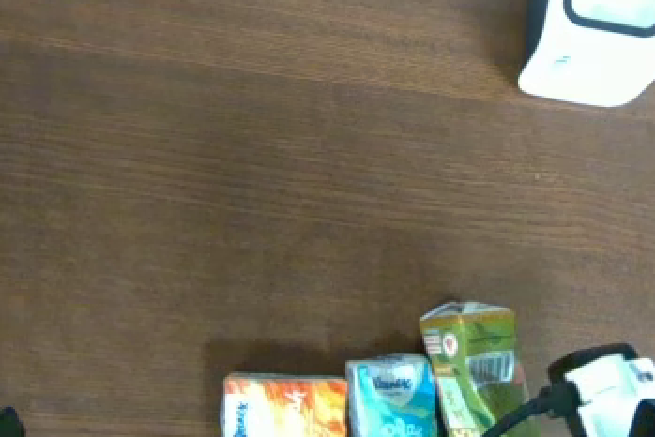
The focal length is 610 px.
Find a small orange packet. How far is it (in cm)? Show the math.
Position in the image: (282, 409)
Endpoints: (222, 421), (344, 421)
Apparent span = 344 - 222 = 122 px
Real span ≈ 7.3 cm
Depth = focal length × real span / apparent span = 610 × 7.3 / 122 = 36.5 cm
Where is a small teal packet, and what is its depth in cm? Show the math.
Position in the image: (391, 398)
Endpoints: (352, 422), (436, 416)
Apparent span = √((436 - 352)² + (422 - 416)²) = 84 px
Real span ≈ 5.1 cm
Depth = focal length × real span / apparent span = 610 × 5.1 / 84 = 37.0 cm
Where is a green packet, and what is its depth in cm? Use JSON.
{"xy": [470, 336], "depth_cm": 36.3}
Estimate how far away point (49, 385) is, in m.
0.38
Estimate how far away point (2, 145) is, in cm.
41.3
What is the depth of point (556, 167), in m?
0.45
